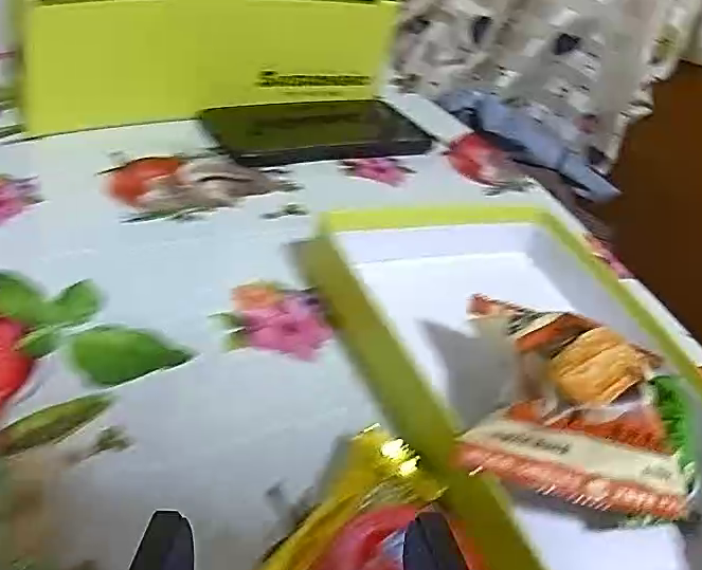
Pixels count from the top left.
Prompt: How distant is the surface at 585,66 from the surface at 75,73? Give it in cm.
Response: 78 centimeters

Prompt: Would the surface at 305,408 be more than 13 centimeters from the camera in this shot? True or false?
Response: true

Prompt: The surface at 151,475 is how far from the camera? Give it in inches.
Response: 8 inches

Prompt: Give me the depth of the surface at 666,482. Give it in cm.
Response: 21 centimeters

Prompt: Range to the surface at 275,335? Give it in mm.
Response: 287 millimeters

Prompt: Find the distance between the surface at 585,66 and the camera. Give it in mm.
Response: 913 millimeters

